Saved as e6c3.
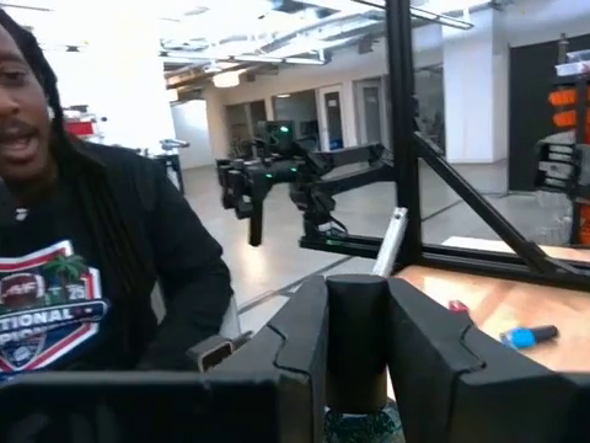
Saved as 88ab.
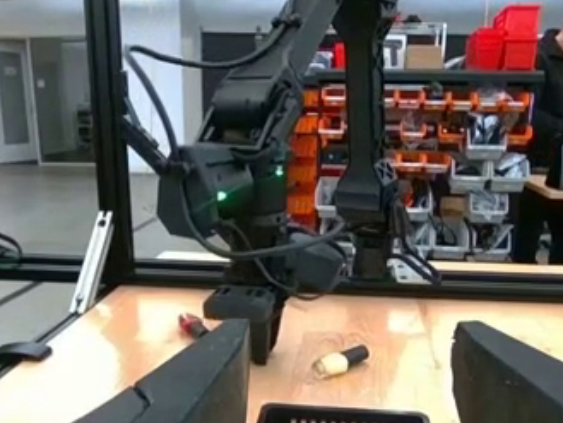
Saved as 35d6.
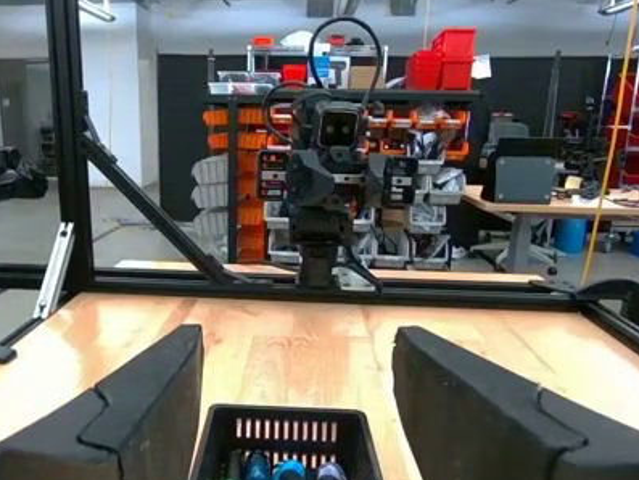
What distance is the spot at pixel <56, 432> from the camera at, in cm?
about 6 cm

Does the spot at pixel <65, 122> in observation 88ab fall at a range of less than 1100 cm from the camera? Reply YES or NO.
YES

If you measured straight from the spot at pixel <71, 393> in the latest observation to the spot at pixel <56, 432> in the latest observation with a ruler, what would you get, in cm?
about 49 cm

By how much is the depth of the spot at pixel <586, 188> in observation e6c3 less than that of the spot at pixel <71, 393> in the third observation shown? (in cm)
10 cm

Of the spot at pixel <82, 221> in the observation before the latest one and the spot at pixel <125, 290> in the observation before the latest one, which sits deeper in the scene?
the spot at pixel <82, 221> in the observation before the latest one

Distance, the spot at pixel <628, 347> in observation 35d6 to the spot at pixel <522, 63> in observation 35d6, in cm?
about 478 cm

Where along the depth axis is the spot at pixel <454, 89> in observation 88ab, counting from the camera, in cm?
about 221 cm

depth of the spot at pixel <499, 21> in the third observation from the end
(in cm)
about 440 cm

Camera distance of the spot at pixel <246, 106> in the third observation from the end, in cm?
about 522 cm

